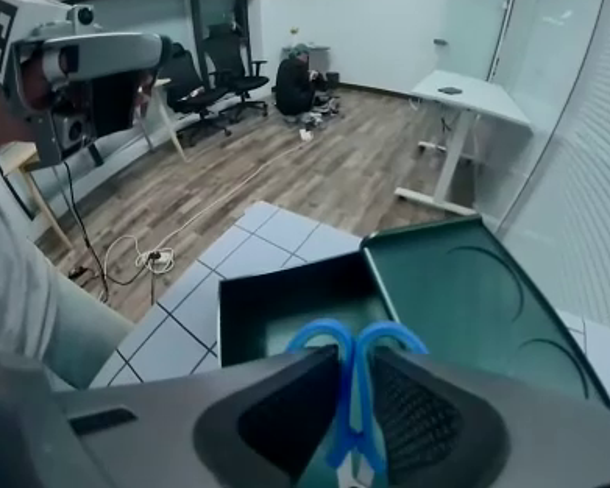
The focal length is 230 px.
What's the camera depth reading for the spot at 473,105, in m? Return JSON.
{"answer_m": 0.82}
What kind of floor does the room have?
Wood-look plank flooring
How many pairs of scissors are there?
One pair
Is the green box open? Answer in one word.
Yes
